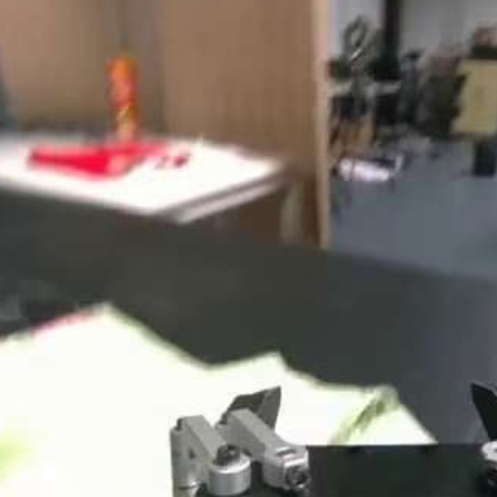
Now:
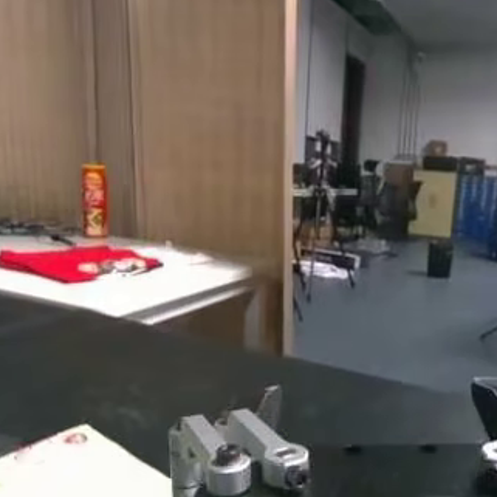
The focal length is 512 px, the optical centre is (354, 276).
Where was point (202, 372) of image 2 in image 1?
[230, 264]
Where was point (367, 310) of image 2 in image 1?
[409, 210]
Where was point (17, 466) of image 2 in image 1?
[40, 355]
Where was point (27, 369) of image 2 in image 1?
[55, 263]
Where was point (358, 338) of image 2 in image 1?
[400, 239]
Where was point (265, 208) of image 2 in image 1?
[299, 100]
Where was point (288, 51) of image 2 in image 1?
out of view
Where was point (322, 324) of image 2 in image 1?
[364, 225]
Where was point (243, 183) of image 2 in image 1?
[275, 73]
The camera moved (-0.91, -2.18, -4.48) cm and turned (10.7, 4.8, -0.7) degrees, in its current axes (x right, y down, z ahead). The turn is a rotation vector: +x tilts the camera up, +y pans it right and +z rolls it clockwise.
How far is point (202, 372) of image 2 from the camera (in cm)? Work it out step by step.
Match in image 1: (230, 264)
Lens distortion: small
Corrected for the turn = (230, 264) rotated by (-10.7, -4.8, 0.7) degrees = (181, 359)
Shift in x = 181 - 202 = -21 px
Pixels from centre = 181 - 354 = -173 px
Depth = (focal length * move right - pixels from centre * move ahead) / shift = (512 * (-0.91) - (-173) * (-4.48)) / (-21) = (-465.92 - 775.04) / (-21) = -1240.96 / (-21) = 59.1 cm
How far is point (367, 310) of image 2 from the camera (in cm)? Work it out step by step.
Match in image 1: (409, 210)
Lens distortion: small
Corrected for the turn = (409, 210) rotated by (-10.7, -4.8, 0.7) degrees = (366, 307)
Shift in y = 307 - 310 = -3 px, too small to triangulate
Depth: about 384.9 cm
